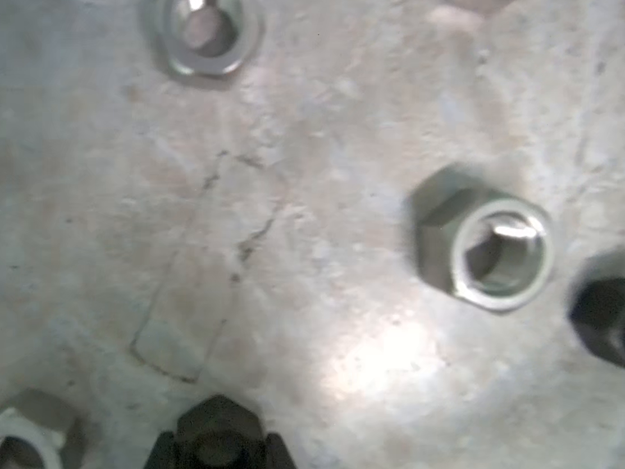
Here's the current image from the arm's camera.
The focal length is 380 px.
* **distance camera to the small black nut at x=218, y=415:** 0.088 m
* **measured depth of the point at x=257, y=417:** 0.097 m
* **viewer distance to the point at x=372, y=208:** 0.099 m
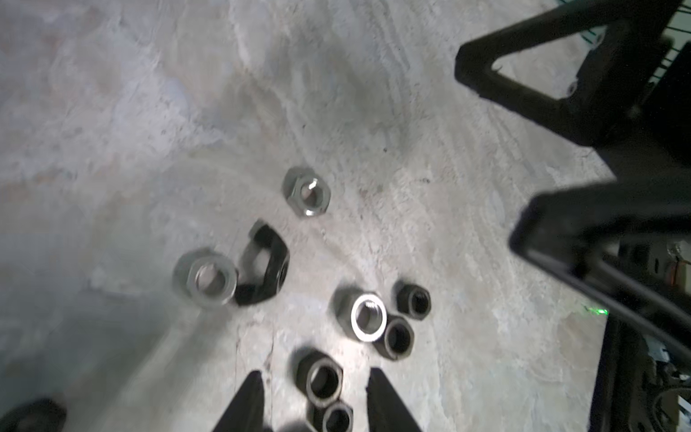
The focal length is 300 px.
* **distance camera to the black nut at x=322, y=380:** 0.153 m
* **measured depth of the point at x=124, y=31:** 0.139 m
* **viewer distance to the point at x=209, y=399:** 0.133 m
